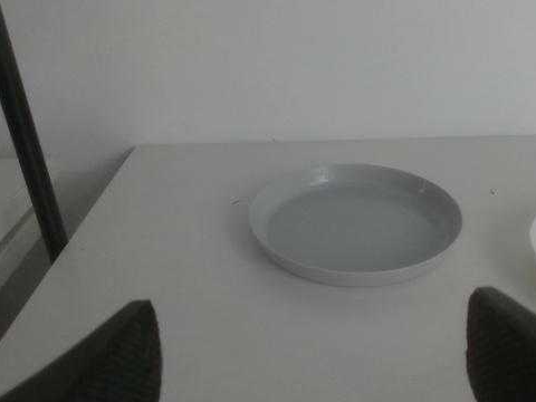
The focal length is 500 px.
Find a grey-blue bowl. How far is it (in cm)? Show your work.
Pixel: (354, 223)
Edge pixels: (250, 225), (461, 225)
Apparent size = 461 - 250 = 211 px
Real size ≈ 18.6 cm
Distance = focal length * real size / apparent size = 500 * 18.6 / 211 = 44.1 cm
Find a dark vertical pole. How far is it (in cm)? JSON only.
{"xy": [22, 128], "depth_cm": 40.1}
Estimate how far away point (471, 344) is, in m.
0.115
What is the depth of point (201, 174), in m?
0.574
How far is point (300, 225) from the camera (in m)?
0.471
